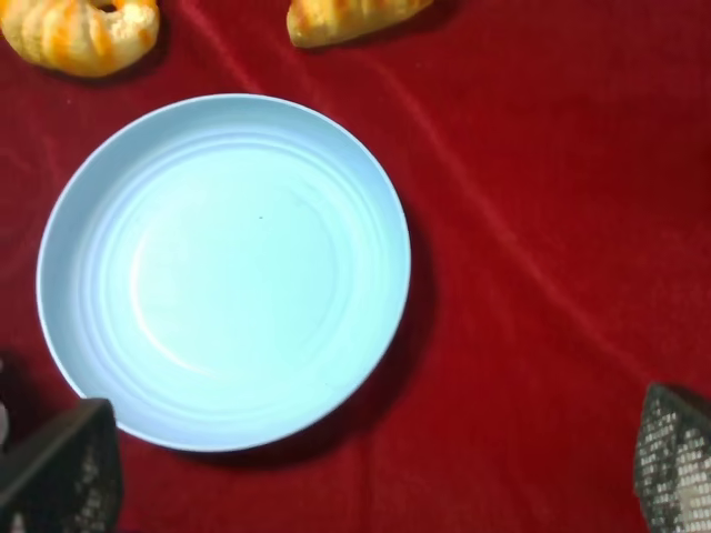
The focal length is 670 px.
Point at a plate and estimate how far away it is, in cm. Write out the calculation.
Pixel: (223, 272)
Endpoints: (37, 273), (410, 273)
Size in the image = 410 - 37 = 373 px
True size ~ 22.4 cm
Distance from the camera = focal length * true size / size in the image = 670 * 22.4 / 373 = 40.2 cm
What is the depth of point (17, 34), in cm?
46.3
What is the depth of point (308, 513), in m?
0.388
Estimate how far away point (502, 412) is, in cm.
40.2
